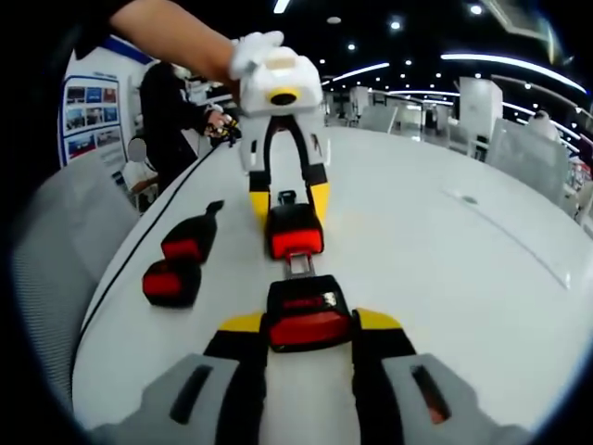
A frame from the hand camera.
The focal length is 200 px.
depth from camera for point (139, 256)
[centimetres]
Somewhere near 19.4 cm.

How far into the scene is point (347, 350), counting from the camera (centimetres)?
It's roughly 10.3 cm from the lens.

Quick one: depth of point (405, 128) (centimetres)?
About 446.0 cm.

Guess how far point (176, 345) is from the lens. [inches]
That's 4.0 in.

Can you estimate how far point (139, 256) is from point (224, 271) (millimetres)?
About 150 mm.

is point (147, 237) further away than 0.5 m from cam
no

